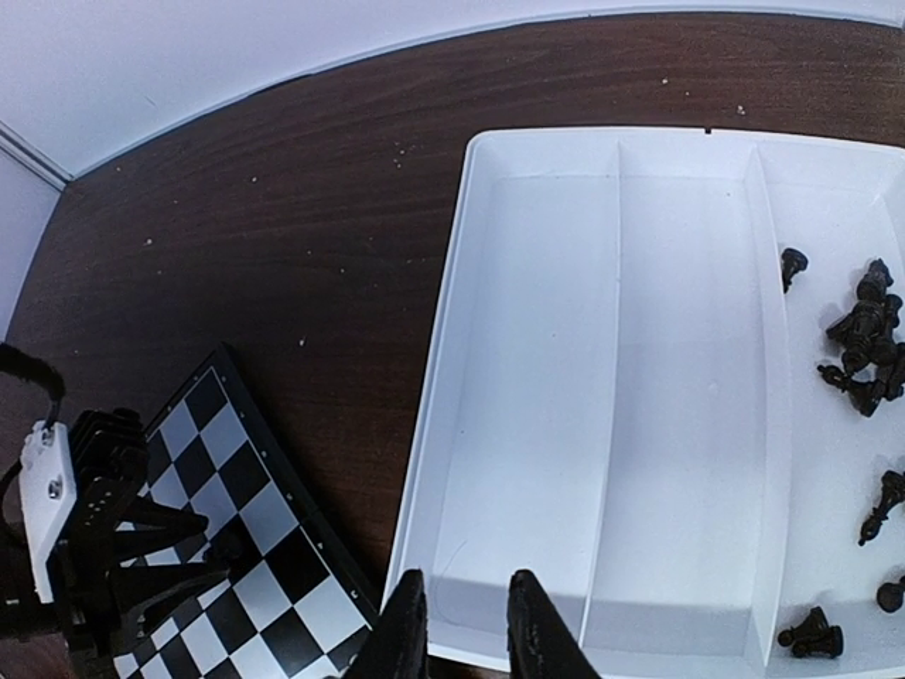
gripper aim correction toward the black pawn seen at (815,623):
6.2 inches right and 3.5 inches down
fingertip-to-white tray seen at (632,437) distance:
5.8 inches
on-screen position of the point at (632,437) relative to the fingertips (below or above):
above
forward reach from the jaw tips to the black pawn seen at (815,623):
0.8 inches
